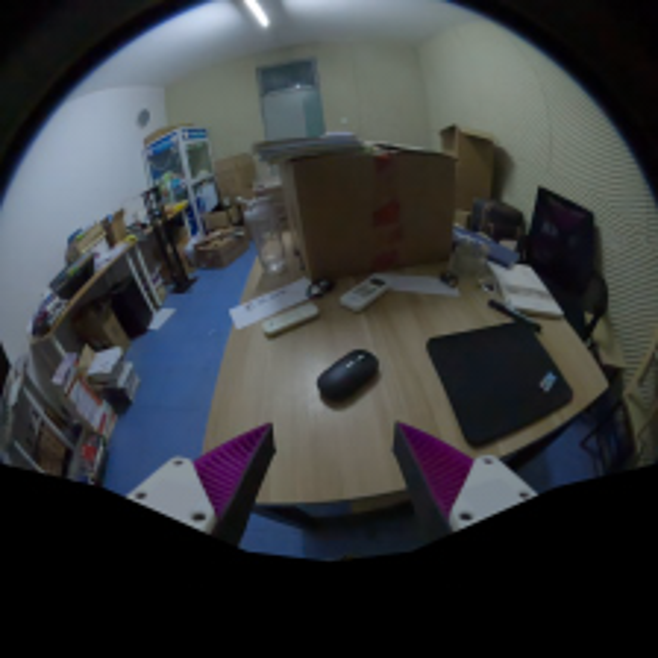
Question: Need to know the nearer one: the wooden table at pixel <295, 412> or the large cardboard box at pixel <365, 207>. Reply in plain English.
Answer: The wooden table at pixel <295, 412> and the large cardboard box at pixel <365, 207> differ in depth, and the closer of them is the wooden table.

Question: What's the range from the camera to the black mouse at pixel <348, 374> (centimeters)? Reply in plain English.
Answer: The black mouse at pixel <348, 374> sits 37 centimeters from the camera.

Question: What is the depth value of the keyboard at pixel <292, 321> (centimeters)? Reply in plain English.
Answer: Relative to the camera, the keyboard at pixel <292, 321> sits at a depth of 51 centimeters.

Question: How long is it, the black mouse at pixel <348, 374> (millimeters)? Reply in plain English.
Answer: The maximum extent of the black mouse at pixel <348, 374> is roughly 102 millimeters.

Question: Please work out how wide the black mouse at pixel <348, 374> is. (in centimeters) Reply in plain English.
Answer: The breadth of the black mouse at pixel <348, 374> is about 6 centimeters.

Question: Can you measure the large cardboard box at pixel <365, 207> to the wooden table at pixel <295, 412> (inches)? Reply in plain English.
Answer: The large cardboard box at pixel <365, 207> and the wooden table at pixel <295, 412> sit about 18 inches from each other.

